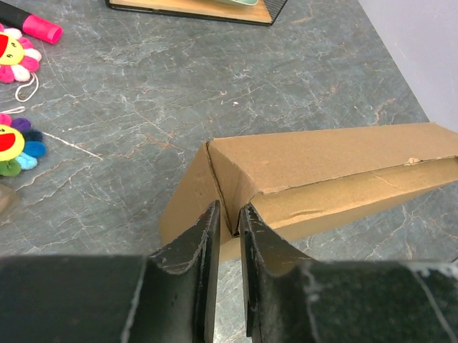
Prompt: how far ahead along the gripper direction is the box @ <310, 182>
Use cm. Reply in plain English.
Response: 1.1 centimeters in the pointing direction.

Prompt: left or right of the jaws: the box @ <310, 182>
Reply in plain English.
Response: Right, I think.

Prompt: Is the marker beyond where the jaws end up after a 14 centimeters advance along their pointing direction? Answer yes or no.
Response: yes

